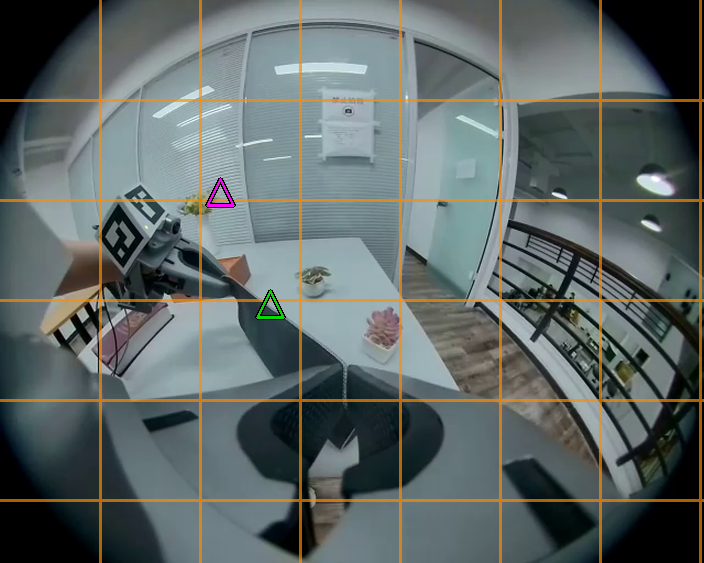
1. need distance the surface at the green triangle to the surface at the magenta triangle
1086 mm
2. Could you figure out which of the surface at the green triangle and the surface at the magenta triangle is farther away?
the surface at the magenta triangle
